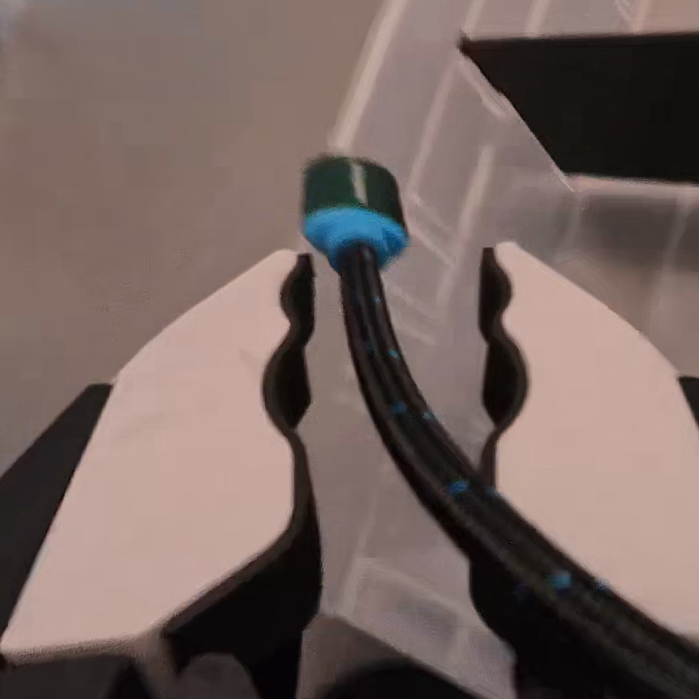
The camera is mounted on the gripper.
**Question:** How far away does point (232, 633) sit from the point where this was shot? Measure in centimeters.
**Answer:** Around 7.3 centimeters.

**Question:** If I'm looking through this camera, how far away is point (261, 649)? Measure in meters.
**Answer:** It's 0.078 meters away.

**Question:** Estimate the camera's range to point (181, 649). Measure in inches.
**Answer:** I'd estimate 2.7 inches.

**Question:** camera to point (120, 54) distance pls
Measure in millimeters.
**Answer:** 423 millimeters, roughly.

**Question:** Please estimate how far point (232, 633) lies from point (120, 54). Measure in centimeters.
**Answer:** Approximately 42.8 centimeters.

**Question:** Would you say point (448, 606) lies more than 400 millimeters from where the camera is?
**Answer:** no

